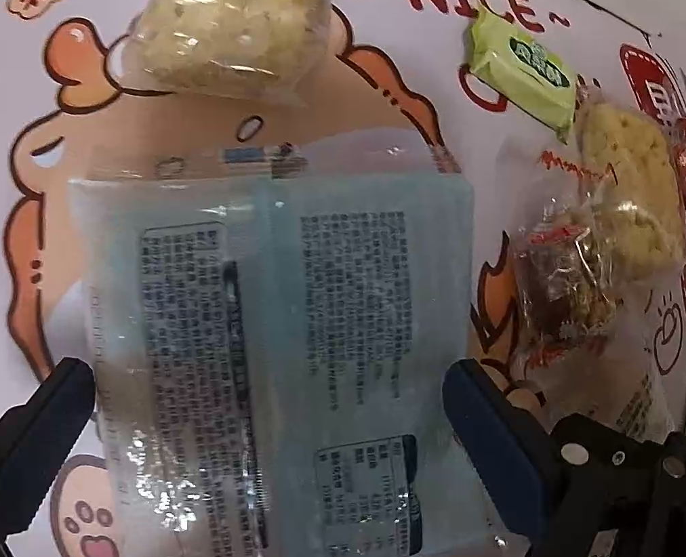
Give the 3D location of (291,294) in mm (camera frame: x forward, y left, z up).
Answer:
(112, 14, -4)

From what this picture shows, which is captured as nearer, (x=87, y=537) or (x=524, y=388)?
(x=87, y=537)

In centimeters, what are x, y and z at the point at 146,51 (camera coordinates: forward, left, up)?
(12.3, 6.8, 8.2)

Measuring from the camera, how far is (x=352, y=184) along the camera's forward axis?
11.9 cm

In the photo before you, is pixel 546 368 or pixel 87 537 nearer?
pixel 87 537

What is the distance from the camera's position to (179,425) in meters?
0.107

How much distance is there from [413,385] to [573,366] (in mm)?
94

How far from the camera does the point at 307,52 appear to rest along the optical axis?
13.7 cm

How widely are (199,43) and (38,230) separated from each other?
8.9 cm

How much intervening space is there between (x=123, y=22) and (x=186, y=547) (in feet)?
0.658

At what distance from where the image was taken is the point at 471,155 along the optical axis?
0.170m

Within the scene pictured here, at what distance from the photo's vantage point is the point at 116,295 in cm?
10.5

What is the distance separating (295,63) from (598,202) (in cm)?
15.1

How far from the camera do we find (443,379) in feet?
0.409

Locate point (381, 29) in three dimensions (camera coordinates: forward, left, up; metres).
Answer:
(0.164, -0.022, 0.110)

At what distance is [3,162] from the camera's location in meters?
0.116

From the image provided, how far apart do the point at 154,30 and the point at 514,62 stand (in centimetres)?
15.5

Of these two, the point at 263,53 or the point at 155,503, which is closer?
the point at 155,503

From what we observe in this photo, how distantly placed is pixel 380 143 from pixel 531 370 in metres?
0.114

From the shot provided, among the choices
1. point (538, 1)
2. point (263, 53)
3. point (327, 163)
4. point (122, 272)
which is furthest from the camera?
point (538, 1)

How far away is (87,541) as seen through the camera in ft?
0.378

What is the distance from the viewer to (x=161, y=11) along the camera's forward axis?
0.389 ft

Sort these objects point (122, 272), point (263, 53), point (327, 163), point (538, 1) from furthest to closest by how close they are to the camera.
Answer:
point (538, 1)
point (327, 163)
point (263, 53)
point (122, 272)
